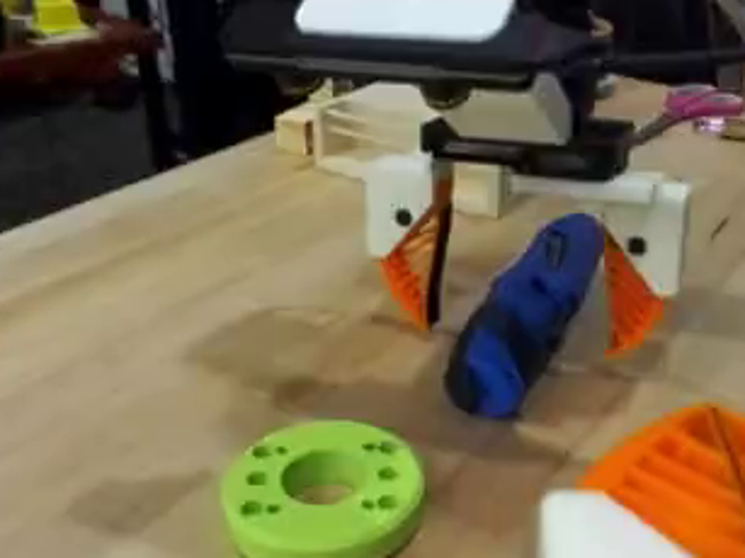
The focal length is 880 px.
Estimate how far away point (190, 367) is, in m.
0.497
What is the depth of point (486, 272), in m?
0.608
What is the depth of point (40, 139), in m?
3.128
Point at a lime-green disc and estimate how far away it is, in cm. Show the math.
Pixel: (326, 484)
Edge pixels: (222, 498), (421, 498)
Span in the image = 421 - 222 = 199 px
Real span ≈ 8.5 cm
Distance from the camera = focal length · real span / span in the image = 880 · 8.5 / 199 = 37.6 cm
